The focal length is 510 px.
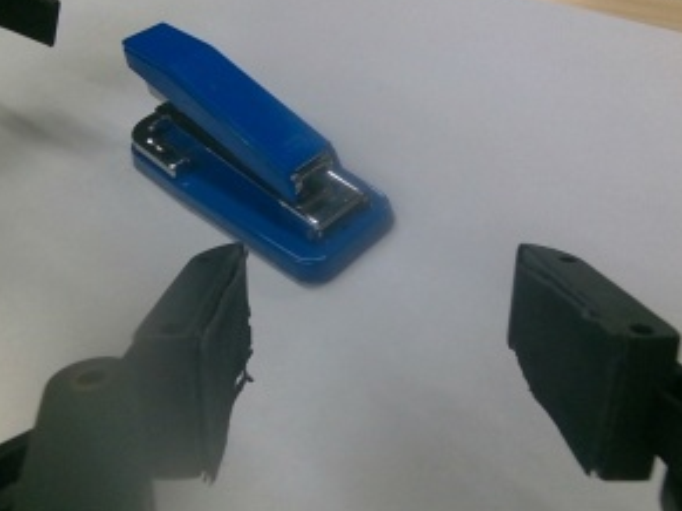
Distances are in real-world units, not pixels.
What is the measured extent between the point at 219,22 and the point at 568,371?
0.346 m

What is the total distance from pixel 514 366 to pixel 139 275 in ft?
0.463

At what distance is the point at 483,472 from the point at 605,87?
0.675 ft

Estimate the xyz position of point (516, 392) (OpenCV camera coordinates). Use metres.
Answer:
(0.052, 0.041, 0.153)

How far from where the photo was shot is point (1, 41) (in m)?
0.368

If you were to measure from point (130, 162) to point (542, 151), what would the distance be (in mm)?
195

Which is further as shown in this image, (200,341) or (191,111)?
(191,111)

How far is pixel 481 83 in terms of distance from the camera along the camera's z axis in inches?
10.52

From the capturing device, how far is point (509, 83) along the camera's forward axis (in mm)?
264

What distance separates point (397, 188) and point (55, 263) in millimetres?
146

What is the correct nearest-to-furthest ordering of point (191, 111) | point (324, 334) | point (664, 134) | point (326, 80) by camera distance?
1. point (324, 334)
2. point (191, 111)
3. point (664, 134)
4. point (326, 80)

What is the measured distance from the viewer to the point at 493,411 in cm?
15.0

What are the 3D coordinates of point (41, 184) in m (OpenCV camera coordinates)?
(-0.146, -0.035, 0.245)

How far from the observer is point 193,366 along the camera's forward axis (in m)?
0.068

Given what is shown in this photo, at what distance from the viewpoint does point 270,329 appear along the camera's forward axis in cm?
17.6

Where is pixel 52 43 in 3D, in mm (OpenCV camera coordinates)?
(-142, -104, 246)

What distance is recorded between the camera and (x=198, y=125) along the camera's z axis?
0.220 m

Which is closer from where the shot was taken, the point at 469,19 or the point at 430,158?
the point at 430,158

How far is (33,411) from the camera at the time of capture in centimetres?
16.3

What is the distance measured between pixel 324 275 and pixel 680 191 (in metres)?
0.146

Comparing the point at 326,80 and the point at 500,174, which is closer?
the point at 500,174

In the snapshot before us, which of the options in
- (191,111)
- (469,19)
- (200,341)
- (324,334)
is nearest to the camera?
(200,341)

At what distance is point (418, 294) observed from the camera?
18.0cm
